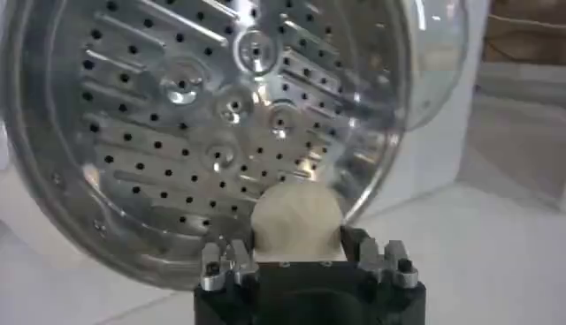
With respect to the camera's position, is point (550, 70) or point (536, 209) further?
point (550, 70)

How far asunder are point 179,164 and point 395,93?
8.41 inches

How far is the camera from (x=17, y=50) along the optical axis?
0.144 meters

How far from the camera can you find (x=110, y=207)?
250mm

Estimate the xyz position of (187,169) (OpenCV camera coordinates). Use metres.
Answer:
(-0.093, 0.002, 0.272)

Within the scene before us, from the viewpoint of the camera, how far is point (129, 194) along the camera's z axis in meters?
0.256

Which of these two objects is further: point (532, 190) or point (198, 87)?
point (532, 190)

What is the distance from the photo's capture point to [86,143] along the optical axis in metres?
0.227

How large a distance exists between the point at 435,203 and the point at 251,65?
1.894 feet

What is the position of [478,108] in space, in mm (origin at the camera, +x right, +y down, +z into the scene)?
(818, -247, 1205)

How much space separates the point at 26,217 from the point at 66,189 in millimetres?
27

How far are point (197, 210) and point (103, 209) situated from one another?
3.25 inches

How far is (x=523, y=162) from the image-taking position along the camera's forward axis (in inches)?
31.29

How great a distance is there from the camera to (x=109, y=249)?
19.7 centimetres

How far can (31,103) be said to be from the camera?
17.0cm

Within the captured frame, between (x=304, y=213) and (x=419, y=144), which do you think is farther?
(x=419, y=144)

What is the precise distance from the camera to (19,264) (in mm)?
364

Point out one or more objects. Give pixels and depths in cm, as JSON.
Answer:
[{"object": "perforated tray", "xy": [221, 115], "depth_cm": 26.8}]
